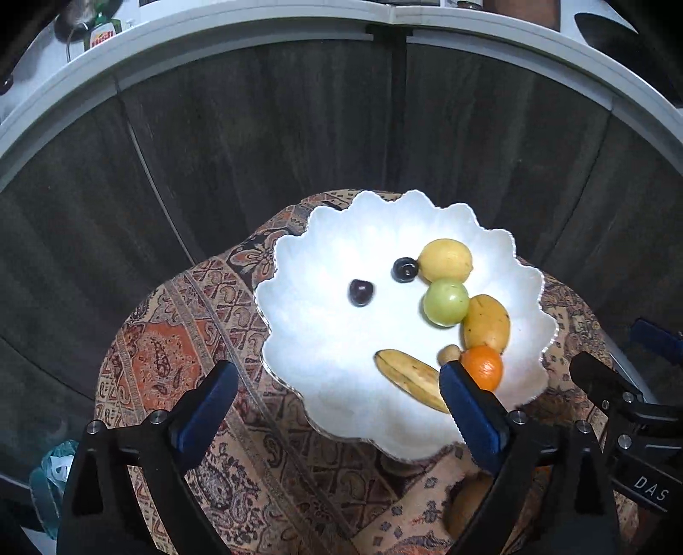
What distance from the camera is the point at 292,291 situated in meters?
0.25

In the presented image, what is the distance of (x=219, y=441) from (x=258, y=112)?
40.1cm

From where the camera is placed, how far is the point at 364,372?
232mm

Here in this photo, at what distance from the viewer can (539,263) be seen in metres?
0.36

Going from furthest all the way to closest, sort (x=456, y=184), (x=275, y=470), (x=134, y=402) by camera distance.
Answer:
(x=456, y=184) > (x=134, y=402) > (x=275, y=470)

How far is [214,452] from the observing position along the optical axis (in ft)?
0.62

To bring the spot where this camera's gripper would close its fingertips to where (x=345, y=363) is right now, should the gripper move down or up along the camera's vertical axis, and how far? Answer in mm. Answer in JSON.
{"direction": "down", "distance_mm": 33}

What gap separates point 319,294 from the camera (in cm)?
27.2

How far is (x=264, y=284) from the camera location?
0.22 metres

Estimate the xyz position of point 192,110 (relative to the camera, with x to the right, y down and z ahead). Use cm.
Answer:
(-18.2, -22.5, 23.4)

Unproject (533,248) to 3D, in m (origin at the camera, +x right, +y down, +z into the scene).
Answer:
(0.331, -0.070, 0.351)

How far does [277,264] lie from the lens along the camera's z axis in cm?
24.6

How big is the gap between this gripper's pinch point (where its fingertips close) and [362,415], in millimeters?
85

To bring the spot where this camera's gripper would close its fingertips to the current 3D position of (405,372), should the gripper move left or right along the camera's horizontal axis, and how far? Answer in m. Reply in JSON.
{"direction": "right", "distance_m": 0.057}

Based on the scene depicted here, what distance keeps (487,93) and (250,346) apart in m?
0.47

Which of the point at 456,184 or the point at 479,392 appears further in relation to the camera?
the point at 456,184

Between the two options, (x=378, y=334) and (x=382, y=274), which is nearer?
(x=378, y=334)

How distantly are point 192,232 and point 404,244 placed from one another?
0.31 metres

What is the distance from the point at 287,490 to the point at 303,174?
44.6cm

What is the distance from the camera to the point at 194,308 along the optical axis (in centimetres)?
28.6

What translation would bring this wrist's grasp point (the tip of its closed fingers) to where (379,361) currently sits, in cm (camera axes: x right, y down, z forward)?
(3.7, 2.8, 9.3)

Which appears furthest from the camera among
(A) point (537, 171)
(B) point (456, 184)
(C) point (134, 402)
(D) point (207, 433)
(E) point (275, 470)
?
(B) point (456, 184)

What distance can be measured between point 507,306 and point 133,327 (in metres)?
0.46

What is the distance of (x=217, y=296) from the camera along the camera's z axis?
297mm

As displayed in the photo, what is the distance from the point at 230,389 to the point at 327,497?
15.3 cm

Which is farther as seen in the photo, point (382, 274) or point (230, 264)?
point (230, 264)

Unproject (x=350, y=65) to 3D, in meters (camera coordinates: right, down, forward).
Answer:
(0.020, -0.369, 0.316)
